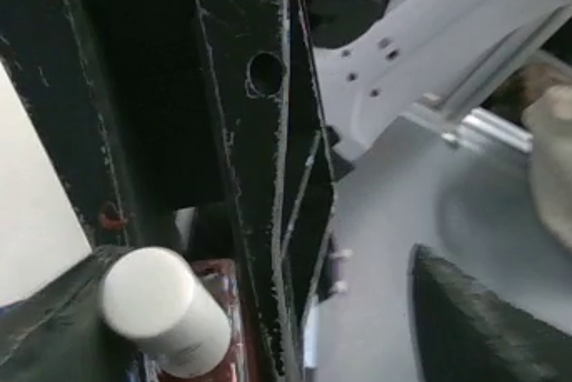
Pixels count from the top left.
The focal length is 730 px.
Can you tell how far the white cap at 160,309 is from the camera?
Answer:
11.9 cm
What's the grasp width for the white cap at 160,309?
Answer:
1.5 cm
